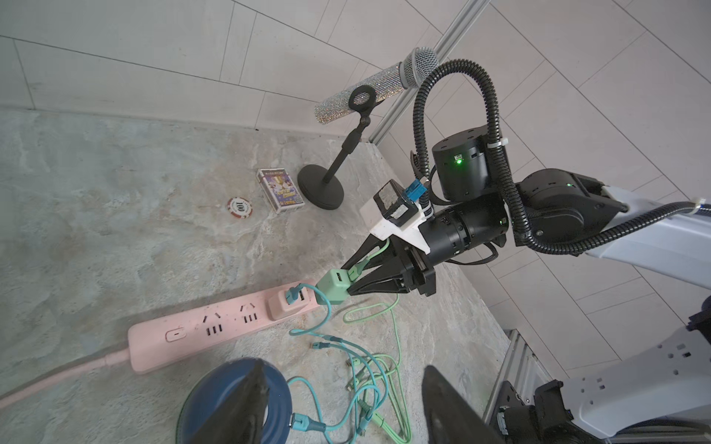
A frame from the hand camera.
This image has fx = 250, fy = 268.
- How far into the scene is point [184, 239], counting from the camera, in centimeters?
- 34 cm
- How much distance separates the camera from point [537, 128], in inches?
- 24 in
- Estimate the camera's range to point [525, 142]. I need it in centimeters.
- 64 cm
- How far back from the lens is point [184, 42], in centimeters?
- 38 cm
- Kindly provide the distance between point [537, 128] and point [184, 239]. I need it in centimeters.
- 79 cm
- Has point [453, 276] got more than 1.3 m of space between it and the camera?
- no
